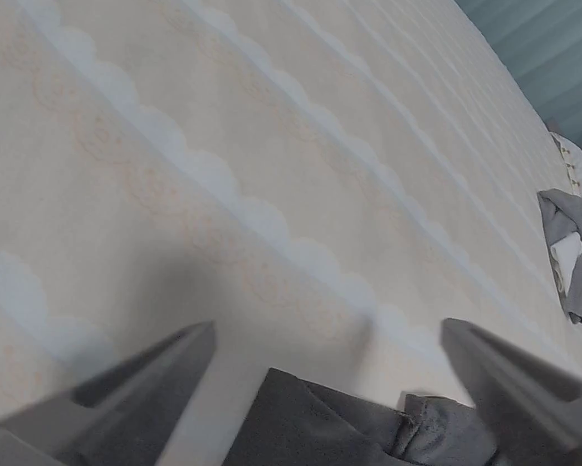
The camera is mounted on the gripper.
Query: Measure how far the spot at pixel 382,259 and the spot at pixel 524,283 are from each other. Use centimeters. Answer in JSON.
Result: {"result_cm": 23}
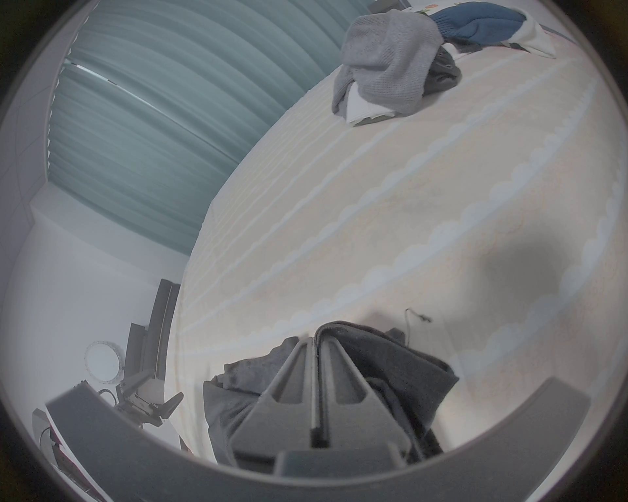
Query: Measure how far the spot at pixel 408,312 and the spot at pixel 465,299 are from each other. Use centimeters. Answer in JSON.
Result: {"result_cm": 4}
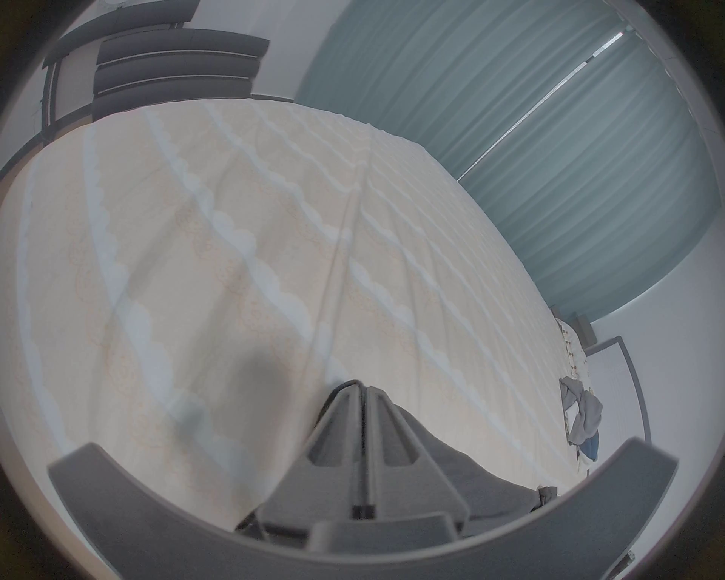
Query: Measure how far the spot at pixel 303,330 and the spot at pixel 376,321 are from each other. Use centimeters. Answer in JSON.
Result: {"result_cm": 6}
